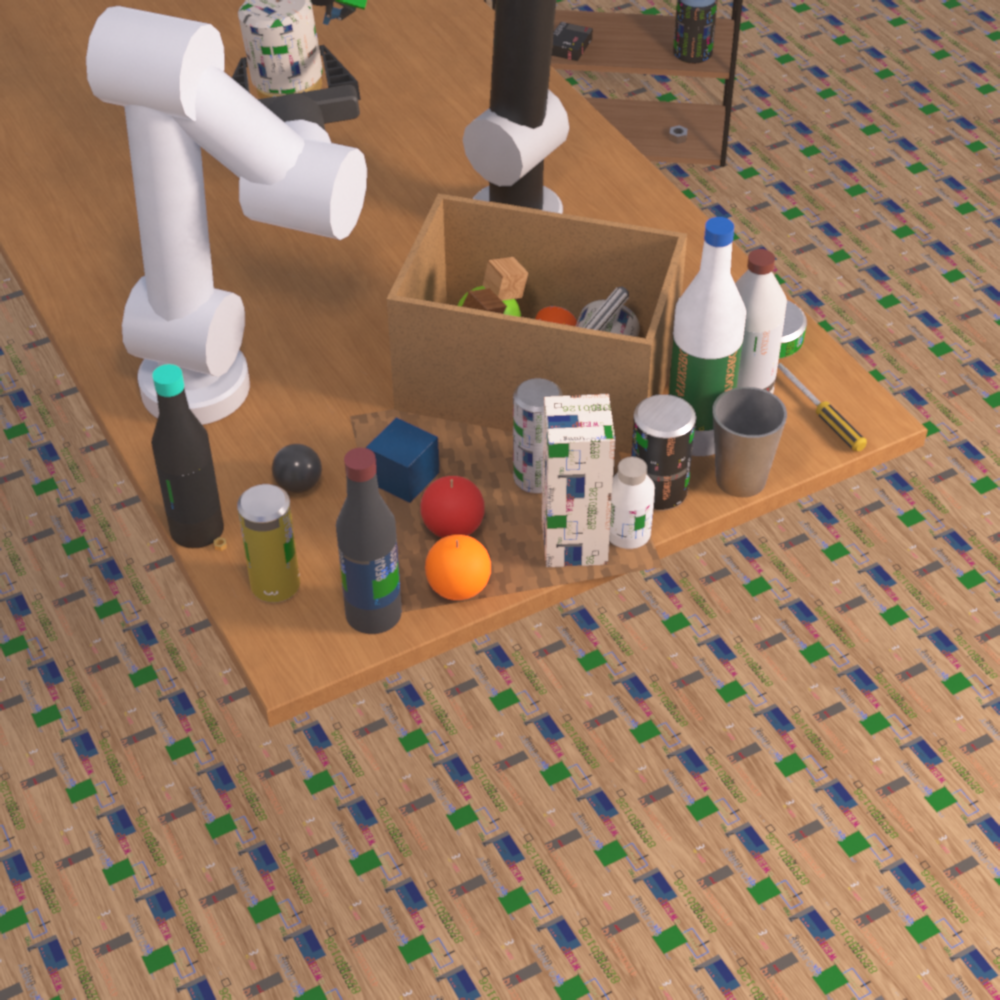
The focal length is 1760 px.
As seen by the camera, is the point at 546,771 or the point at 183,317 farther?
the point at 546,771

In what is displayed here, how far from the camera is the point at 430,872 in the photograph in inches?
106.74

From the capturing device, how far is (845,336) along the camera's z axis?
3566 mm

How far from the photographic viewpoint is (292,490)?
195.4cm

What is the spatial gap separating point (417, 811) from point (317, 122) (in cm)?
124.5

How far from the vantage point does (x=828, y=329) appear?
3581mm

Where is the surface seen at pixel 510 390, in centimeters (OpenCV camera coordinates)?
(1.2, -12.5, 200.0)

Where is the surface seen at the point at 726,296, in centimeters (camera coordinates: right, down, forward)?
(24.1, -21.7, 187.0)

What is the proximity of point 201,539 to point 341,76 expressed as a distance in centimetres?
56.3

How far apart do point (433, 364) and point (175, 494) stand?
337 mm

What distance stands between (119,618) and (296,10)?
1.35 m

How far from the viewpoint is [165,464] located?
1.83 meters

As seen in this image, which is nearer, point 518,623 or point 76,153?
point 76,153

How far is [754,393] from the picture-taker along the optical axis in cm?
194.3

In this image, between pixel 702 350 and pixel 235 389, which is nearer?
pixel 702 350

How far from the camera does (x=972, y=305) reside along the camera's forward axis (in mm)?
3630

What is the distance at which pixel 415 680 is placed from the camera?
2.97 m
